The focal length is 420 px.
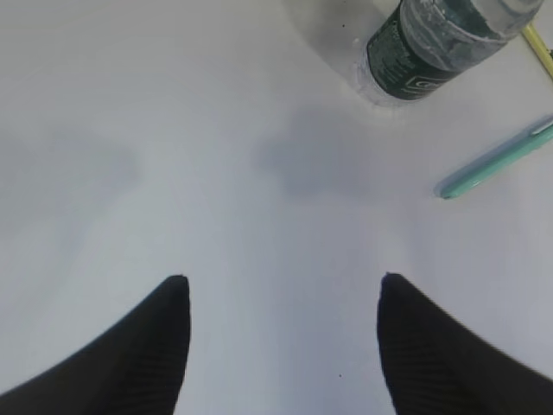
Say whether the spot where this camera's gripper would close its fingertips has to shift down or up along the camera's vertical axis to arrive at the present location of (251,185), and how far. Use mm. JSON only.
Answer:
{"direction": "up", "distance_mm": 38}

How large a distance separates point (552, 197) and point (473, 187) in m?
0.068

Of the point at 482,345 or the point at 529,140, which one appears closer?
the point at 482,345

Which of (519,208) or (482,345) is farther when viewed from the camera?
(519,208)

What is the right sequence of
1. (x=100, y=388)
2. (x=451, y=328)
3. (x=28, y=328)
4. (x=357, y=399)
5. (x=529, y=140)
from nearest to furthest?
(x=100, y=388), (x=451, y=328), (x=28, y=328), (x=357, y=399), (x=529, y=140)

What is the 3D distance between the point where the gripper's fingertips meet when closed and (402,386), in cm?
3.6

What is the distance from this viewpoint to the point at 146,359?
0.085 meters

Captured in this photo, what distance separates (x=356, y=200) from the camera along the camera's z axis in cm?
31.7

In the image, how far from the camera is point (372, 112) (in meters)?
0.326

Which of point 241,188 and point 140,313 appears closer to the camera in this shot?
point 140,313

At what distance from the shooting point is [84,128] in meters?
0.293

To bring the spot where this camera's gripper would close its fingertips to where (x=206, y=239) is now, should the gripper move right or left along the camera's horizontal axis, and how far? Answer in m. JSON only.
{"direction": "left", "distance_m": 0.052}

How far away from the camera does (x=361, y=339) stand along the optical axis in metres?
0.308

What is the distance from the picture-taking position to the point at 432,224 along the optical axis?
0.325 meters

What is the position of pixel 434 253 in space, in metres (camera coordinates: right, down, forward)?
(0.119, 0.046, 0.323)

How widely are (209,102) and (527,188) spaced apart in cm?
25.7

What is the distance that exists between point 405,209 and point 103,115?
229mm

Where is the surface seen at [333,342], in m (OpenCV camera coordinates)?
(0.040, 0.107, 0.305)

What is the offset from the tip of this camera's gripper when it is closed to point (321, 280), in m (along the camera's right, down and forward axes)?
(0.030, 0.031, 0.187)

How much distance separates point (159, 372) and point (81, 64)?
0.264 m

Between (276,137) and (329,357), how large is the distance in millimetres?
163

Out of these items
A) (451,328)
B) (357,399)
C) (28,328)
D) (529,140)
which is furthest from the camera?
(529,140)

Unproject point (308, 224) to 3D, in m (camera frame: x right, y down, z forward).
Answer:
(0.023, 0.023, 0.310)

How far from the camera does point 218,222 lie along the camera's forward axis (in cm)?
30.0

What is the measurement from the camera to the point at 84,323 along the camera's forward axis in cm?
28.1

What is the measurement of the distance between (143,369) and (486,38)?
221 mm

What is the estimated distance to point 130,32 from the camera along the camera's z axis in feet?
0.998
